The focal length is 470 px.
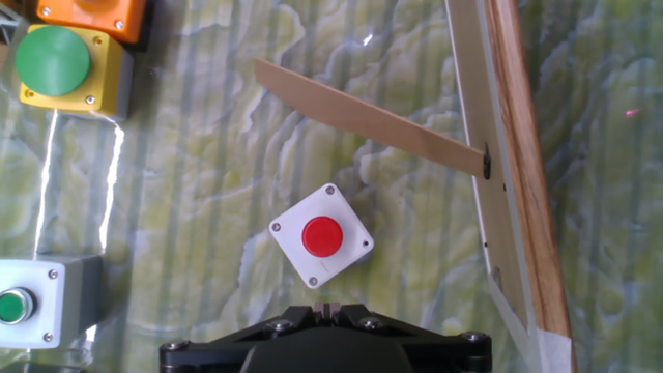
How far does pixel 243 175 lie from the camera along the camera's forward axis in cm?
48.0

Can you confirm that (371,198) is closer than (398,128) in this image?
No

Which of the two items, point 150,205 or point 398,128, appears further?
point 150,205

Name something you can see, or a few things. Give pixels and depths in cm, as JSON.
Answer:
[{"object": "thin wooden sticks", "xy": [369, 117], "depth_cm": 39.3}]

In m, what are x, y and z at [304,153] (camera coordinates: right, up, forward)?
(-0.032, 0.029, 0.484)

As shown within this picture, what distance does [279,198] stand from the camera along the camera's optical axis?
0.481 m

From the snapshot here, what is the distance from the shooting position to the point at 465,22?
37.2cm

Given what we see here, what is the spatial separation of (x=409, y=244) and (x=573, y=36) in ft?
0.931

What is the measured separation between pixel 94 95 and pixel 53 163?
0.358ft

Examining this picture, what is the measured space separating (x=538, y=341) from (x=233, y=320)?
313mm

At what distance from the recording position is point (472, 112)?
0.403m

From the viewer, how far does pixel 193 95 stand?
482 mm

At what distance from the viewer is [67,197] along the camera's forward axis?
471 mm

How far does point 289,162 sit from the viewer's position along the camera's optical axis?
19.02 inches

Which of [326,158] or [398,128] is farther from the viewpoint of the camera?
[326,158]

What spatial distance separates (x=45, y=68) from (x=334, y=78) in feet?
0.857

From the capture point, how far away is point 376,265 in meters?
0.482

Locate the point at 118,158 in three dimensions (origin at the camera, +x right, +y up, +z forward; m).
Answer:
(-0.218, 0.025, 0.475)
